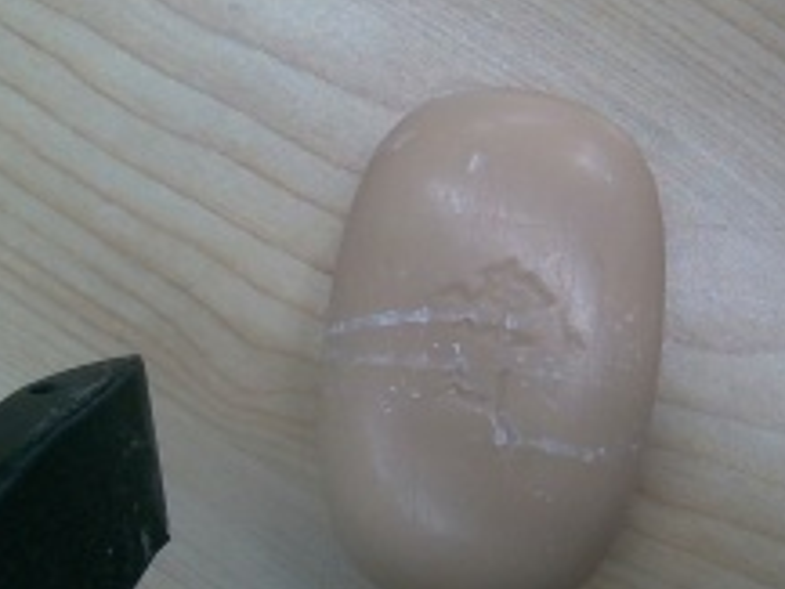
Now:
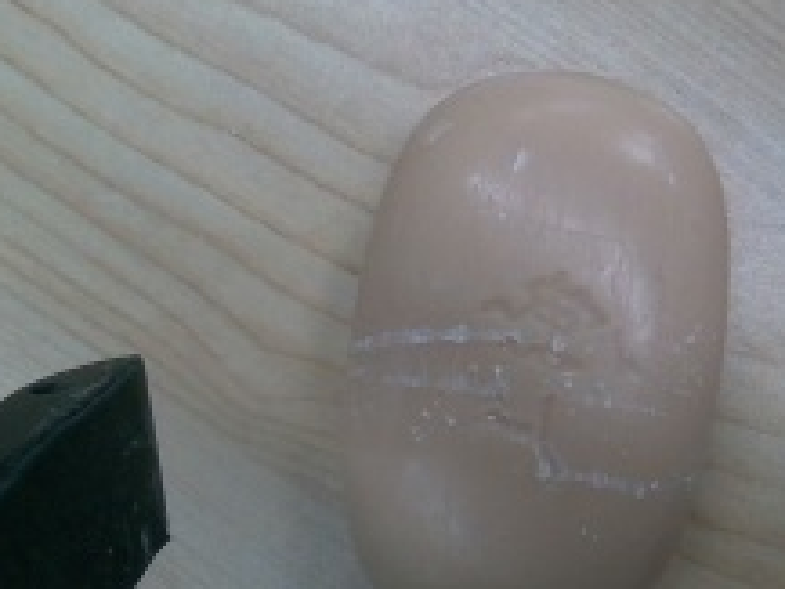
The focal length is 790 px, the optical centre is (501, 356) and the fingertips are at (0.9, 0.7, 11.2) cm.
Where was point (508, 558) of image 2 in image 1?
[470, 520]
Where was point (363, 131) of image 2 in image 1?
[337, 147]
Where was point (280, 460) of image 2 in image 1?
[263, 449]
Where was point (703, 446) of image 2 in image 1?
[645, 418]
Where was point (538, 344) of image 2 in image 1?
[492, 323]
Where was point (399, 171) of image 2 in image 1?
[368, 179]
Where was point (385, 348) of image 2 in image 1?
[356, 331]
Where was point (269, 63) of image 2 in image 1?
[252, 88]
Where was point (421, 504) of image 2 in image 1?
[390, 472]
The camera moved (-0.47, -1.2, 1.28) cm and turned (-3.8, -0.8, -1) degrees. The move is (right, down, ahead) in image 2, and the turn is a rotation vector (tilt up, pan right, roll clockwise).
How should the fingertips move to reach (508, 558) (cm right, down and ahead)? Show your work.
Match in image 1: (470, 520)
Lens distortion: small
With the camera's turn undone = (470, 520) rotated by (3.8, 0.8, 1) degrees = (479, 465)
Shift in y = 465 − 558 = -93 px
Pixels from centre = 465 − 356 = 109 px
Depth = (focal length × move down − pixels from centre × move ahead) ÷ shift = (790 × (-1.2) − 109 × 1.28) ÷ (-93) = (-948 − 139.52) ÷ (-93) = -1087.52 ÷ (-93) = 11.7 cm
Right of the camera = (x − centre x) × depth ÷ focal length = (508 − 501) × 11.7 ÷ 790 = 0.1 cm
Down from the camera = (y − centre y) × depth ÷ focal length = (558 − 356) × 11.7 ÷ 790 = 3.0 cm
From the fingertips = (right, down, depth) − fingertips = (0.1, 3.0, 11.7) − (0.9, 0.7, 11.2) = (-0.8, 2.3, 0.5) cm
Between the fingers? no
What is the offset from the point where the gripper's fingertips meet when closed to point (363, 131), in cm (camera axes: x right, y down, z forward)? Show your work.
Match in image 1: (337, 147)
Lens distortion: small
With the camera's turn undone = (337, 147) rotated by (3.8, 0.8, 1) degrees = (349, 88)
Shift in y = 88 − 131 = -43 px
Pixels from centre = 88 − 356 = -268 px
Depth = (focal length × move down − pixels from centre × move ahead) ÷ shift = (790 × (-1.2) − (-268) × 1.28) ÷ (-43) = (-948 − (-343.04)) ÷ (-43) = -604.96 ÷ (-43) = 14.1 cm
Right of the camera = (x − centre x) × depth ÷ focal length = (363 − 501) × 14.1 ÷ 790 = -2.5 cm
Down from the camera = (y − centre y) × depth ÷ focal length = (131 − 356) × 14.1 ÷ 790 = -4.0 cm
From the fingertips = (right, down, depth) − fingertips = (-2.5, -4.0, 14.1) − (0.9, 0.7, 11.2) = (-3.4, -4.7, 2.9) cm
Between the fingers? no
